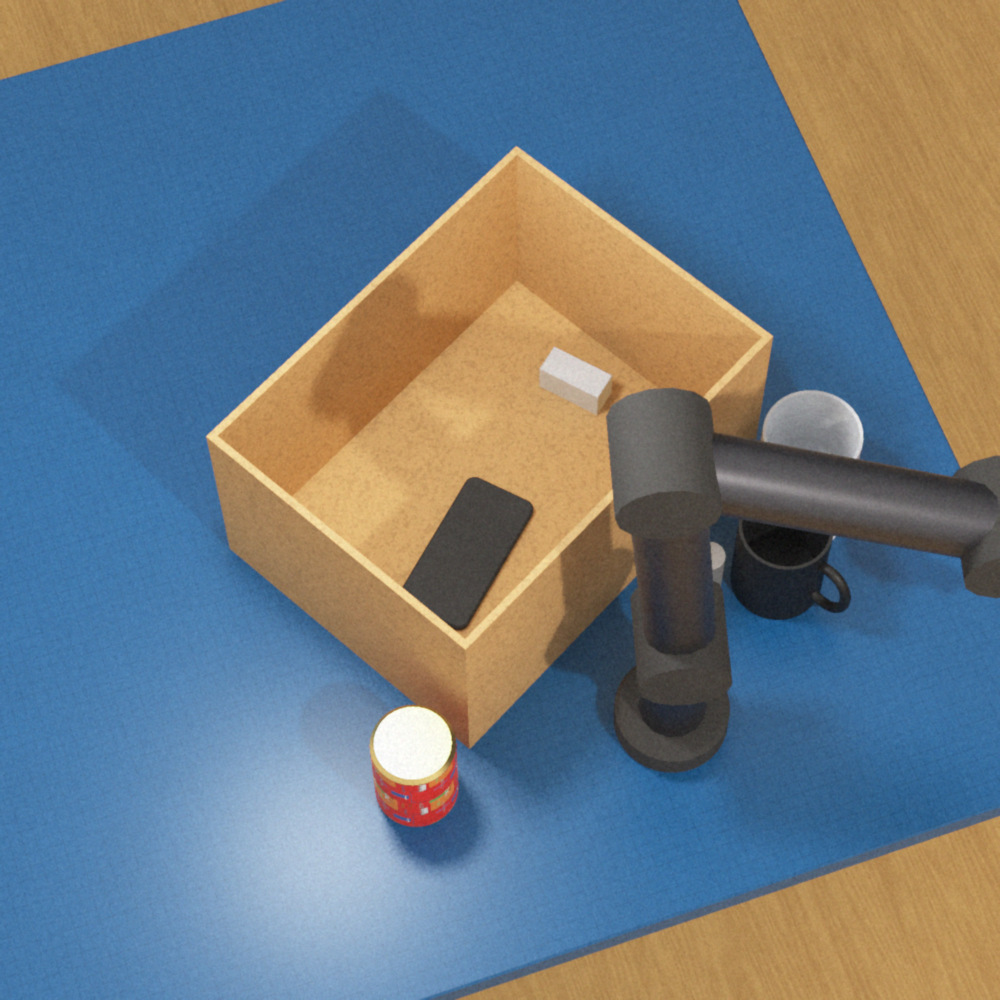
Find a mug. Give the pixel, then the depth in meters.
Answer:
[783,571], 2.421 meters

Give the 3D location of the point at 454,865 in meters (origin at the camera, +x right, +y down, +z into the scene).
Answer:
(-0.040, 0.321, 2.407)

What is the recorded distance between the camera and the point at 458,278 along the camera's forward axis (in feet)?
8.38

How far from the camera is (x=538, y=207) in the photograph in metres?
2.53

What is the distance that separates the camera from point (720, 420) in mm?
2430

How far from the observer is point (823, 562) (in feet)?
8.00

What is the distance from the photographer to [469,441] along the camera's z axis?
2.60 metres

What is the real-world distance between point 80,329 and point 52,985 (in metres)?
0.65

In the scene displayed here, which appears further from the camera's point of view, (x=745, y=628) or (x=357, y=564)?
(x=745, y=628)

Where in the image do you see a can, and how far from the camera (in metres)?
(414, 765), 2.332 metres

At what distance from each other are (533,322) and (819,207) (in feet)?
1.03

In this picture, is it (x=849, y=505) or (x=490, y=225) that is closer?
(x=849, y=505)

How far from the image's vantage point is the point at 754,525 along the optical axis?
250.7 centimetres

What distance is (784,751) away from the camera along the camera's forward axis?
8.052 ft

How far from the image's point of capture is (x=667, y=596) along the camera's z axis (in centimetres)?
216.0

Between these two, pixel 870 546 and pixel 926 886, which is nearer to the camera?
pixel 870 546

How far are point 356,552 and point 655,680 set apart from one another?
0.27 meters

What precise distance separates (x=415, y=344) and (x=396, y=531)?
177mm

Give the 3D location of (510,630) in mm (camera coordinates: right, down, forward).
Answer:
(9, 111, 2327)
